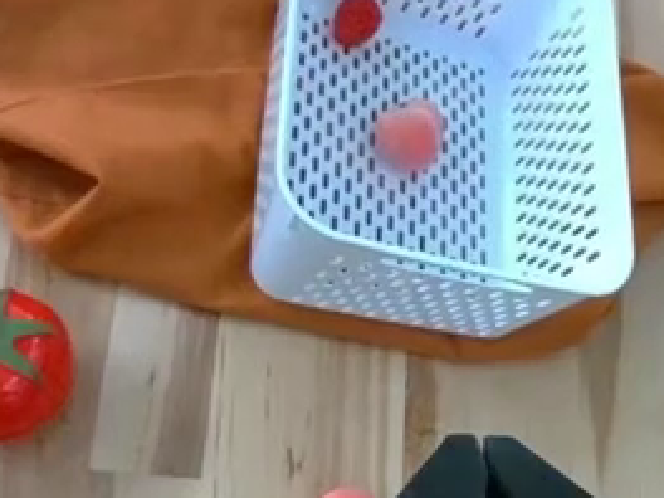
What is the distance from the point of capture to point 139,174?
0.340 m

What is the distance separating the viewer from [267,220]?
12.42 inches

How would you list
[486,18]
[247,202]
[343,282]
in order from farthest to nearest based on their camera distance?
1. [486,18]
2. [247,202]
3. [343,282]

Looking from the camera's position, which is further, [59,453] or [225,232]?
[225,232]

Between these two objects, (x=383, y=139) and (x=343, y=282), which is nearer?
(x=343, y=282)

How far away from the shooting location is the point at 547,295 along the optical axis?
1.001 feet

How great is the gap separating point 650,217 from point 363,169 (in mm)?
168

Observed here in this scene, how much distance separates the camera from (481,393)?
0.386 metres

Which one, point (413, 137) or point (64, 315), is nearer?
point (64, 315)

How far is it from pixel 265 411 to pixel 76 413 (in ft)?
0.250

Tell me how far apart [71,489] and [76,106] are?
0.153 metres

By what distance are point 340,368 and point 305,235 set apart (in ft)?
0.337

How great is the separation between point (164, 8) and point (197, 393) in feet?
0.584

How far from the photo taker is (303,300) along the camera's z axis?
35.1cm

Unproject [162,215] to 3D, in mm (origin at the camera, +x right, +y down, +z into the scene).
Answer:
(-70, -13, 354)

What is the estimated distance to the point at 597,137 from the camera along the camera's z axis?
35.0cm

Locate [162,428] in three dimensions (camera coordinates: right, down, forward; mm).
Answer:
(-69, 75, 340)

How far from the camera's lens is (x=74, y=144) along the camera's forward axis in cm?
33.1

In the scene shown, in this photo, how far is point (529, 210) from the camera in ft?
1.281

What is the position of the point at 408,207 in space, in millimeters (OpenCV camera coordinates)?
(39, -20, 405)

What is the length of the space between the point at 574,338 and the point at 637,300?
0.055m

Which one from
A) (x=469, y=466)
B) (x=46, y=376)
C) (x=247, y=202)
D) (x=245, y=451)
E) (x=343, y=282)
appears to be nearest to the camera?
(x=469, y=466)

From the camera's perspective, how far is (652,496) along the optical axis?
39.2 cm
